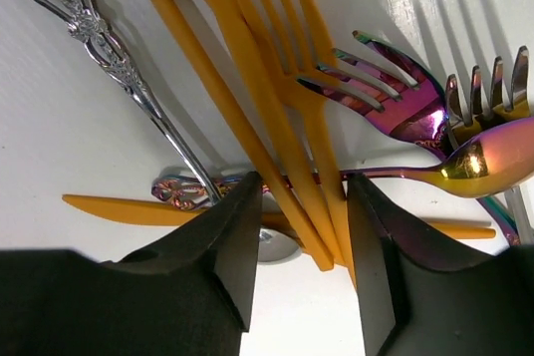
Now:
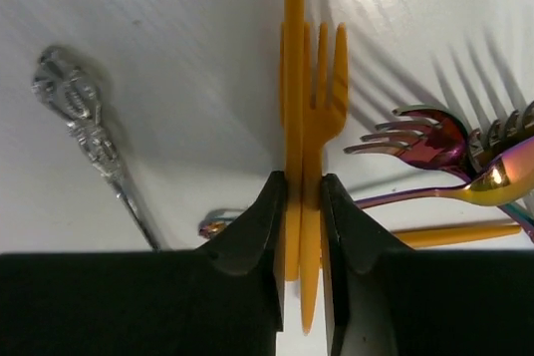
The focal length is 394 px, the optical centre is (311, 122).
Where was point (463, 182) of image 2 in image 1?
[437, 163]
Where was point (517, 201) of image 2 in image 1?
[497, 196]
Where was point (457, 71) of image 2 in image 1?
[441, 21]
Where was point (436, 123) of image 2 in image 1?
[414, 83]
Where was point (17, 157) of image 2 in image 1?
out of view
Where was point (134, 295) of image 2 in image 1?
on the gripper
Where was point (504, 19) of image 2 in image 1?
out of view
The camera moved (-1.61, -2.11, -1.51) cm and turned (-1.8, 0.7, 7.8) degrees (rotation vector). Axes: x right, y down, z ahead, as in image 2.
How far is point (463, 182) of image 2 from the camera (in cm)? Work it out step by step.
In image 1: (437, 163)
Lens distortion: small
Corrected for the turn = (437, 163) rotated by (1.8, -0.7, -7.8) degrees = (435, 133)
Parallax in y = 133 - 182 = -49 px
Pixels from centre = 133 - 122 = 11 px
Depth = (focal length · move down - pixels from centre · move ahead) / parallax = (394 · (-2.11) - 11 · (-1.51)) / (-49) = (-831.34 - (-16.61)) / (-49) = -814.73 / (-49) = 16.6 cm
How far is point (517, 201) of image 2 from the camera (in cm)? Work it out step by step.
In image 1: (497, 196)
Lens distortion: small
Corrected for the turn = (497, 196) rotated by (1.8, -0.7, -7.8) degrees = (498, 158)
Parallax in y = 158 - 201 = -43 px
Pixels from centre = 158 - 122 = 36 px
Depth = (focal length · move down - pixels from centre · move ahead) / parallax = (394 · (-2.11) - 36 · (-1.51)) / (-43) = (-831.34 - (-54.36)) / (-43) = -776.98 / (-43) = 18.1 cm
